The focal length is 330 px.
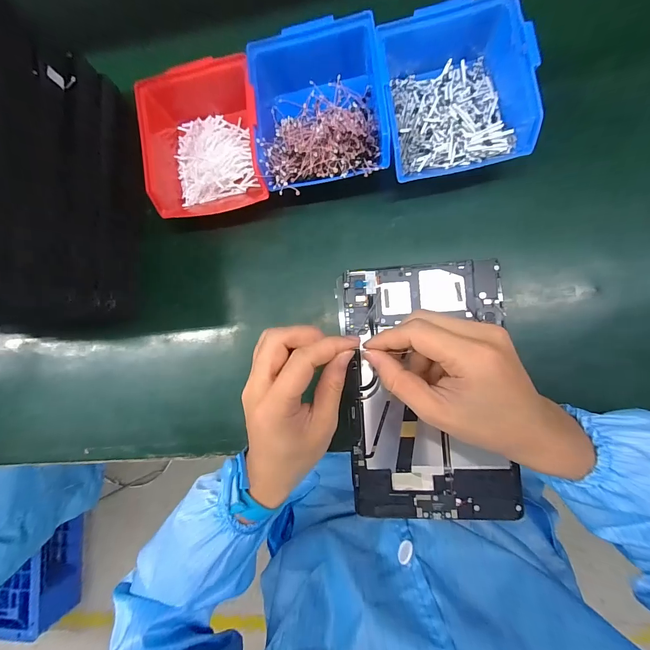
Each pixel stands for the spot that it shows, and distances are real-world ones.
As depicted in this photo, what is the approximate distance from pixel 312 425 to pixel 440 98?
1.102ft

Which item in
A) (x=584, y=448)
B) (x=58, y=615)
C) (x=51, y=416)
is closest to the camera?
(x=584, y=448)

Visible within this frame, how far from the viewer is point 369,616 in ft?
0.81

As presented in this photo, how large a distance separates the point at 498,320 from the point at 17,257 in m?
0.40

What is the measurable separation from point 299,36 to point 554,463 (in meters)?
0.41

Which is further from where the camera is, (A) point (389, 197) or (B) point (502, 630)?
(A) point (389, 197)

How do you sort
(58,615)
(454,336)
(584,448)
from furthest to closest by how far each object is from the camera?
(58,615) > (584,448) > (454,336)

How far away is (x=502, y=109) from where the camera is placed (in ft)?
1.05

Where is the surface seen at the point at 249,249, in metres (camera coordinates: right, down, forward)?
(-0.085, -0.085, 0.370)

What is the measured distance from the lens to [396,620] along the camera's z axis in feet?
0.80

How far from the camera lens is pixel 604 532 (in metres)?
0.26

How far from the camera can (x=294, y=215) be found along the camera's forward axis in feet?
1.19

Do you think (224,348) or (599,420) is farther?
(224,348)

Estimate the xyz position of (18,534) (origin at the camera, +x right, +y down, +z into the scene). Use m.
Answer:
(-0.551, 0.377, 0.593)

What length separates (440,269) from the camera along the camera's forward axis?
32.2cm

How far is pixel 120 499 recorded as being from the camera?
127.5 cm

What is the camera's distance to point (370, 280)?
33.2 centimetres

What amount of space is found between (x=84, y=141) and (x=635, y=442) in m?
0.51

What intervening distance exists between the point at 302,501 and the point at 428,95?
52.0cm

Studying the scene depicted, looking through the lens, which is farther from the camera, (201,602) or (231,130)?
(231,130)

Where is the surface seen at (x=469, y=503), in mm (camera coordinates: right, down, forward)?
(133, 165, 304)

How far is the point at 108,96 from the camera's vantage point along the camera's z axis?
1.099 feet

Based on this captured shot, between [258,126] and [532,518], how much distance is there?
1.751 feet
